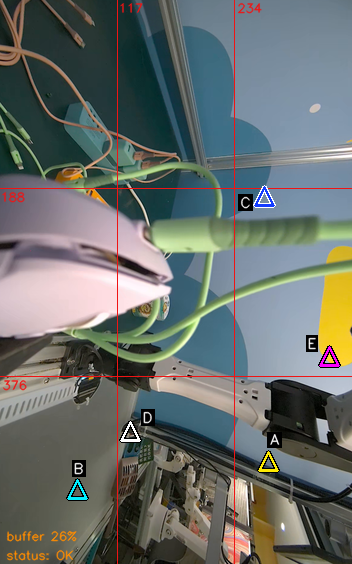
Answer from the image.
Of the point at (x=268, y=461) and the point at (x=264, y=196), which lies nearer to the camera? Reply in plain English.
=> The point at (x=268, y=461) is nearer the lens.
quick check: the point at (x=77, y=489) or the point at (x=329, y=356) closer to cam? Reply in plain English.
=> The closer one is the point at (x=77, y=489).
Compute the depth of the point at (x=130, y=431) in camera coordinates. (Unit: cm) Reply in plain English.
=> 63.3cm.
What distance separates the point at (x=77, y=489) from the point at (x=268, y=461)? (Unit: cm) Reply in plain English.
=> Around 45.4cm.
